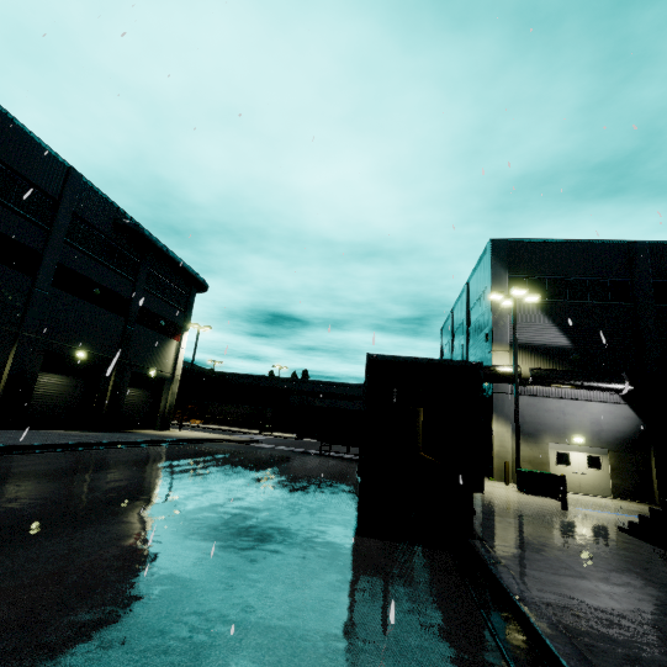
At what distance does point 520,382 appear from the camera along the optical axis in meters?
22.8

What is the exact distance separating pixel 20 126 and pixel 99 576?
76.0 ft

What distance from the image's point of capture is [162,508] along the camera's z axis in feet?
29.7

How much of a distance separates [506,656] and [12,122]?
26600 mm

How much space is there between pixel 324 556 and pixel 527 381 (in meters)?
19.0

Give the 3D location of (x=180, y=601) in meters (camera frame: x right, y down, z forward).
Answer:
(-1.87, 3.25, 4.85)

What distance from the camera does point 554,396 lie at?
23.8 metres

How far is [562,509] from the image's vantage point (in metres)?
14.6

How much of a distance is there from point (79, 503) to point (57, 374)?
18060 mm

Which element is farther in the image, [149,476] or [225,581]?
[149,476]

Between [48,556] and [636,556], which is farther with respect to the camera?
[636,556]

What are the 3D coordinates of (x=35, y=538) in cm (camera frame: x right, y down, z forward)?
(-481, 329, 624)

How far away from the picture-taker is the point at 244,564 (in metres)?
6.33

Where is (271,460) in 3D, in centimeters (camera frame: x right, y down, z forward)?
(-356, 719, 2260)

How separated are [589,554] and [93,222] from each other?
28.4 m

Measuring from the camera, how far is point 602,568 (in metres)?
7.66

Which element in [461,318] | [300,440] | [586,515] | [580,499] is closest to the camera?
[586,515]

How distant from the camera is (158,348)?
32.5m

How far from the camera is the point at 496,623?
17.3 ft

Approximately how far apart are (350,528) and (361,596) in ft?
12.5

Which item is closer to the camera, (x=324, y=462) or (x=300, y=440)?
(x=324, y=462)

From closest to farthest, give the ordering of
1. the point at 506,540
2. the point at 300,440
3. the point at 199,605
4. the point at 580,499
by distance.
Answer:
the point at 199,605 < the point at 506,540 < the point at 580,499 < the point at 300,440

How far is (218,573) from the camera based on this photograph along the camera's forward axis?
5813mm
